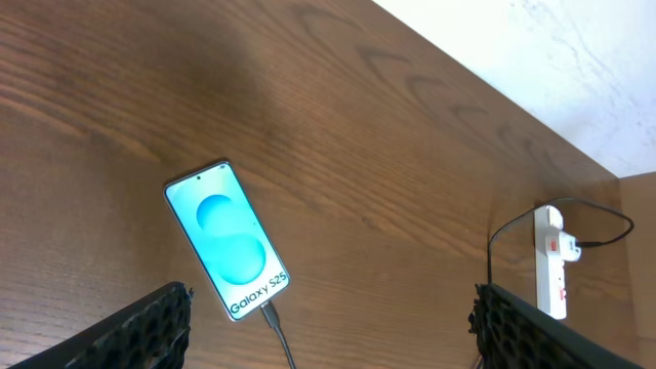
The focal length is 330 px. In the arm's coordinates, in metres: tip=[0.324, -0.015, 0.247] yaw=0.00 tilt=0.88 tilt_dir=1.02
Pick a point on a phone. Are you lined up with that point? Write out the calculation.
Phone: at (238, 255)
Where the gripper would land if lowered vertically: (178, 279)
Gap right in the picture: about 0.050 m
Gap up in the picture: about 0.024 m
Picture right, in the arm's axes = (cos(yaw), sin(yaw)) = (cos(0.00), sin(0.00)) = (1.000, 0.000)
Picture up, in the arm's axes = (-sin(yaw), cos(yaw)) = (0.000, 1.000)
Move = gap right * picture right + gap up * picture up = 0.050 * (1.000, 0.000) + 0.024 * (0.000, 1.000) = (0.050, 0.024) m
Goal = tip + move = (0.324, -0.015) + (0.050, 0.024) = (0.374, 0.009) m
Length of the move = sqrt(0.050^2 + 0.024^2) = 0.055 m
Lined up (within 0.02 m)? 0.055 >= 0.02, so no
